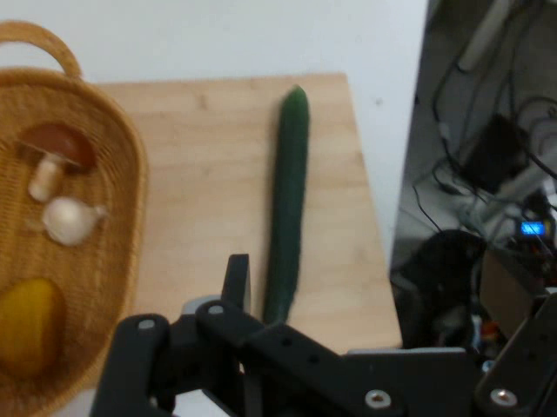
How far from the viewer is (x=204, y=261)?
57.0cm

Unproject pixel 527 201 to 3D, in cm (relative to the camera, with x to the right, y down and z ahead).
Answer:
(47.8, -1.1, 102.1)

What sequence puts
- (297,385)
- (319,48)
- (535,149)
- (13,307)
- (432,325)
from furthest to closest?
(535,149)
(432,325)
(319,48)
(13,307)
(297,385)

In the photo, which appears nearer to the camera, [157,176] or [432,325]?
[157,176]

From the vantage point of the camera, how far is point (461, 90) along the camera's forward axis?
1.427 meters

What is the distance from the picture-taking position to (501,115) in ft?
4.525

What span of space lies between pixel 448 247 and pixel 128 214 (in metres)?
0.708

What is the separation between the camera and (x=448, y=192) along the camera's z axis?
1308 millimetres

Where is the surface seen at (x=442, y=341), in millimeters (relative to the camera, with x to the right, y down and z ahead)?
(303, 250, 985)

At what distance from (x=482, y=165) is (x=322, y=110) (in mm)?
788

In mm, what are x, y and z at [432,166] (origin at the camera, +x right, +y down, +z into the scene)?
(387, -105, 1336)

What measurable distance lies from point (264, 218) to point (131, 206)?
0.145 meters

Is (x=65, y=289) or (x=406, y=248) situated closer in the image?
(x=65, y=289)

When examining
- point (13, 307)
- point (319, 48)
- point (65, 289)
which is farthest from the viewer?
point (319, 48)

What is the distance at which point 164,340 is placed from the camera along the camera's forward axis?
0.417 feet

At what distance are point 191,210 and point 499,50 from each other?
1234 millimetres

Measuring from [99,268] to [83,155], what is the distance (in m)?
0.118

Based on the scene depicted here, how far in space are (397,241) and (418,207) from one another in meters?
0.105

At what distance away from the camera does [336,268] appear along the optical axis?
1.918 ft

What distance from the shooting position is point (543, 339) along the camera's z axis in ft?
0.373

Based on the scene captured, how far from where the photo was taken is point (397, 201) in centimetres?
63.6

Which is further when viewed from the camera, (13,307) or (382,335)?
(382,335)

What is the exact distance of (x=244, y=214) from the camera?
596 mm
